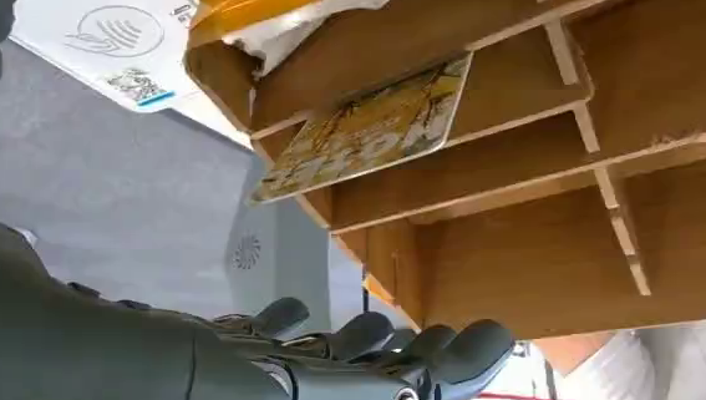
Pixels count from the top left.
pixel <174, 195> z distance from camera ... 7.6 feet
lens-to-pixel <37, 123> distance ... 5.7 feet
camera range to pixel <95, 138> ... 6.1 feet
range pixel <37, 123> to pixel <461, 278> ... 6.1 feet
pixel <679, 25>-pixel <54, 200> closer to camera ... pixel <679, 25>
